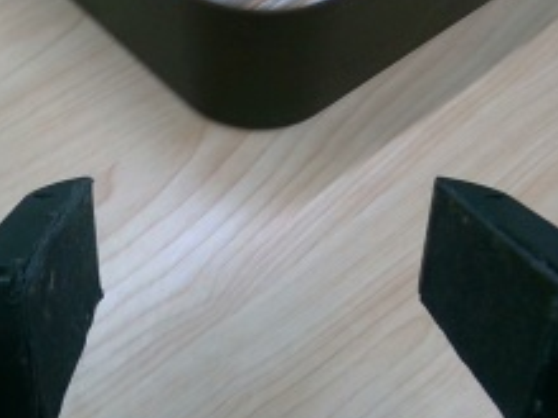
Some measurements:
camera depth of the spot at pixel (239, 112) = 24.1 cm
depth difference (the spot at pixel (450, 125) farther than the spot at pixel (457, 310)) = 16.2 cm
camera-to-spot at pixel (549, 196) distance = 24.2 cm
